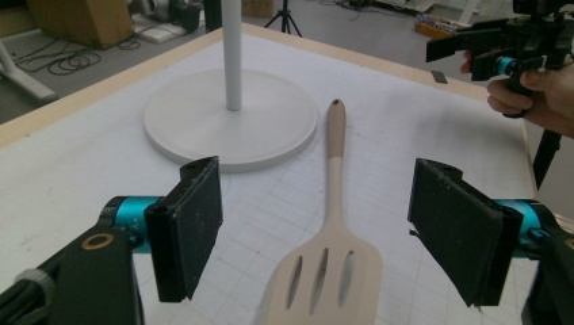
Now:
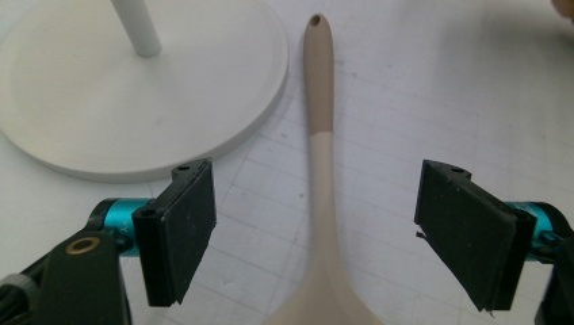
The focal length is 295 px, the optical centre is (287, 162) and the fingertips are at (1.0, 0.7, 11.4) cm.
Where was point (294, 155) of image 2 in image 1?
[317, 170]
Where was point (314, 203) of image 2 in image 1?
[329, 195]
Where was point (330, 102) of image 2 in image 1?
[342, 143]
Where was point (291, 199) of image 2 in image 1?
[314, 193]
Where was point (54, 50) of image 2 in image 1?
[180, 102]
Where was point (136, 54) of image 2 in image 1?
[226, 109]
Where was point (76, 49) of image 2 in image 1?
[192, 103]
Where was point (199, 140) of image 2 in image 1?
[257, 156]
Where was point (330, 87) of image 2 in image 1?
[343, 136]
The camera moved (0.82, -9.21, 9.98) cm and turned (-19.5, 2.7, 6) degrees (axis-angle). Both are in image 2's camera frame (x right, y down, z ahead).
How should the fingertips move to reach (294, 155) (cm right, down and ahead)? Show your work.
Same point in image 1: (317, 170)
Lens distortion: small
Without the rotation = (317, 170) rotated by (19.5, -2.7, -6) degrees = (299, 64)
Shift in y = 64 - 155 = -91 px
Pixels from centre = 64 - 162 = -98 px
Depth = (focal length × move down - pixels from centre × move ahead) / shift = (295 × (-9.21) - (-98) × 9.98) / (-91) = (-2716.95 - (-978.04)) / (-91) = -1738.91 / (-91) = 19.1 cm
Right of the camera = (x - centre x) × depth / focal length = (294 - 287) × 19.1 / 295 = 0.5 cm
Down from the camera = (y - centre y) × depth / focal length = (155 - 162) × 19.1 / 295 = -0.5 cm
Offset = (right, down, depth) - fingertips = (0.5, -0.5, 19.1) - (1.0, 0.7, 11.4) = (-0.5, -1.2, 7.7) cm
Would the fingertips close on that exact spot? no
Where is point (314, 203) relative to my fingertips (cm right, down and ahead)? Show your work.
Same point in image 1: (329, 195)
Lens distortion: small
Without the rotation = (329, 195) rotated by (19.5, -2.7, -6) degrees = (313, 90)
Shift in y = 90 - 203 = -113 px
Pixels from centre = 90 - 162 = -72 px
Depth = (focal length × move down - pixels from centre × move ahead) / shift = (295 × (-9.21) - (-72) × 9.98) / (-113) = (-2716.95 - (-718.56)) / (-113) = -1998.39 / (-113) = 17.7 cm
Right of the camera = (x - centre x) × depth / focal length = (314 - 287) × 17.7 / 295 = 1.6 cm
Down from the camera = (y - centre y) × depth / focal length = (203 - 162) × 17.7 / 295 = 2.5 cm
Offset = (right, down, depth) - fingertips = (1.6, 2.5, 17.7) - (1.0, 0.7, 11.4) = (0.6, 1.8, 6.3) cm
Would the fingertips close on that exact spot? no
